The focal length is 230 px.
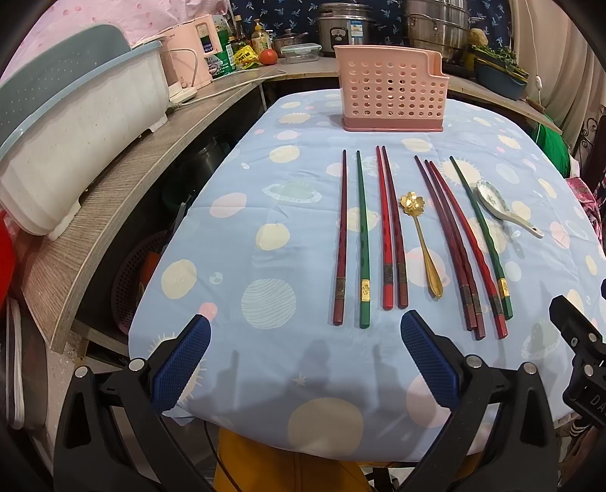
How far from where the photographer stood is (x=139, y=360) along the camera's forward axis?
0.064m

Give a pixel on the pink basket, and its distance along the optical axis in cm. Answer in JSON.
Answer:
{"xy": [390, 97], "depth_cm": 29.2}

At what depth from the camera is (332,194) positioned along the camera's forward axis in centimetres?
25.5

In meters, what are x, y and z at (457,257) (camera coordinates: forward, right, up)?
(0.181, 0.141, -0.011)

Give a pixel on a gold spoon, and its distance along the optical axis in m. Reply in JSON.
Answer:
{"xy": [419, 234], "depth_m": 0.207}

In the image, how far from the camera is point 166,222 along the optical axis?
569 mm

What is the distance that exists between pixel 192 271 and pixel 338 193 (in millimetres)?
178

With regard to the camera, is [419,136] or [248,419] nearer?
[248,419]

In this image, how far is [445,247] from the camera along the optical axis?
0.194 meters

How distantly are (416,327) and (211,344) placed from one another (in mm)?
156

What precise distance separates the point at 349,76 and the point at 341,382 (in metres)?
0.371

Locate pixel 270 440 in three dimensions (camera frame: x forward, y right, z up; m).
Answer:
(0.122, -0.023, -0.139)

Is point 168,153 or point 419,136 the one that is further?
point 419,136

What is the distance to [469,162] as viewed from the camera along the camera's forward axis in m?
0.263

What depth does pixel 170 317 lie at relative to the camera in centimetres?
18.9

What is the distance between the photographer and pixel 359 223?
225 millimetres

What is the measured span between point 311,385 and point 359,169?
0.243m

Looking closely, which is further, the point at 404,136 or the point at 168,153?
the point at 404,136

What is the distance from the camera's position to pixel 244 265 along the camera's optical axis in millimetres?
214
